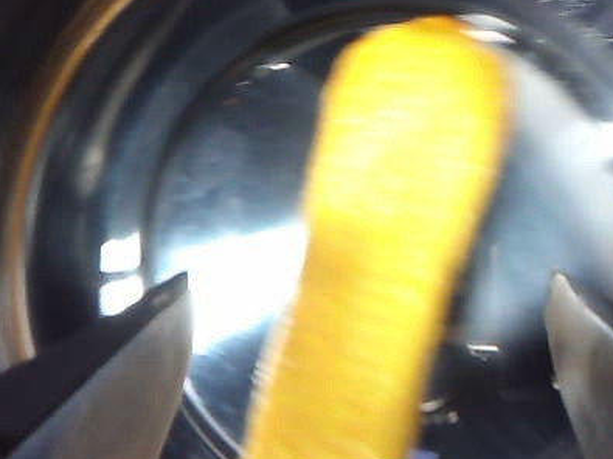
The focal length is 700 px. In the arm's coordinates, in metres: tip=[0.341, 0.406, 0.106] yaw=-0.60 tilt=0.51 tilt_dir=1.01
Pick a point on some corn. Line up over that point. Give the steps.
Corn: at (384, 267)
Where the gripper would land: (371, 289)
Offset right in the picture ~ 0.002 m
Offset up in the picture ~ 0.004 m
Picture right, in the arm's axes = (cos(yaw), sin(yaw)) = (cos(-0.60), sin(-0.60)) = (0.825, -0.565)
Picture up, in the arm's axes = (-sin(yaw), cos(yaw)) = (0.565, 0.825)
Move = offset right * picture right + offset up * picture up = 0.002 * (0.825, -0.565) + 0.004 * (0.565, 0.825) = (0.004, 0.002) m
New position = tip + move = (0.341, 0.406) + (0.004, 0.002) = (0.345, 0.408) m
Distance to move = sqrt(0.004**2 + 0.002**2) = 0.004 m
Lined up before moving (within 0.02 m)? 0.004 < 0.02, so yes
